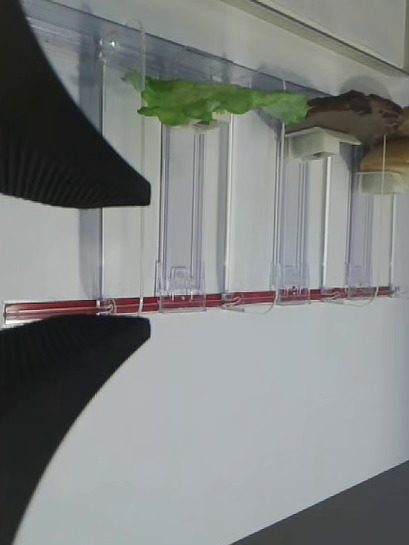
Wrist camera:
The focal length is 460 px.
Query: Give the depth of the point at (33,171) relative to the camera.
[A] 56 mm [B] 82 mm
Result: B
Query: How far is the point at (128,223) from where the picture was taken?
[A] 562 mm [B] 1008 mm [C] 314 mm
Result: C
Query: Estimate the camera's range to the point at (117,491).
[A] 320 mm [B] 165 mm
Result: A
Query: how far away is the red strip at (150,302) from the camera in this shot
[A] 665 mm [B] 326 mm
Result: B
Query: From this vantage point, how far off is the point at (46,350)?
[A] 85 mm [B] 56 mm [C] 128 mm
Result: A
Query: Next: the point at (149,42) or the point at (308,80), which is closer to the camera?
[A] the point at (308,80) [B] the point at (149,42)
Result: B
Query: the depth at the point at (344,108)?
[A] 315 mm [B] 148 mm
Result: A
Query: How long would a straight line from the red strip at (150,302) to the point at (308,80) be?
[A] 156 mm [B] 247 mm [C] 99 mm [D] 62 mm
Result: B
